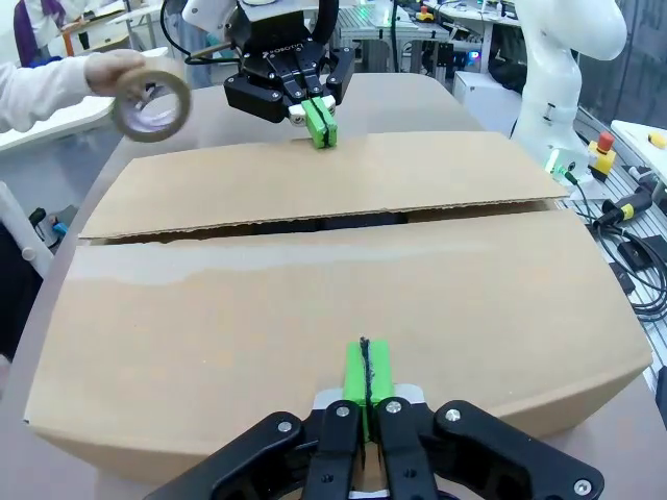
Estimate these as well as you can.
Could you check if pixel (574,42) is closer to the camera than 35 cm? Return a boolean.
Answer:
False
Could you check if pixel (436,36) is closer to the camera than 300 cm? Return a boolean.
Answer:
True
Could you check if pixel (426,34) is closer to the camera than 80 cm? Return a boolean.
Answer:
False
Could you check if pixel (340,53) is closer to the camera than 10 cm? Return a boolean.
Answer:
False
